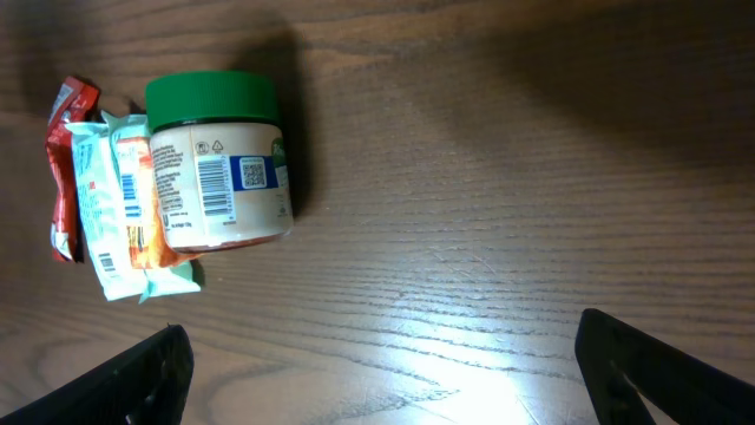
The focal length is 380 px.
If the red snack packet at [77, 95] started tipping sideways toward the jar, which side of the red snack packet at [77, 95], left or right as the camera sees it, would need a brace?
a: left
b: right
b: right

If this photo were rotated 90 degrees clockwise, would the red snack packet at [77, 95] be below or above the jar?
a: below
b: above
b: above

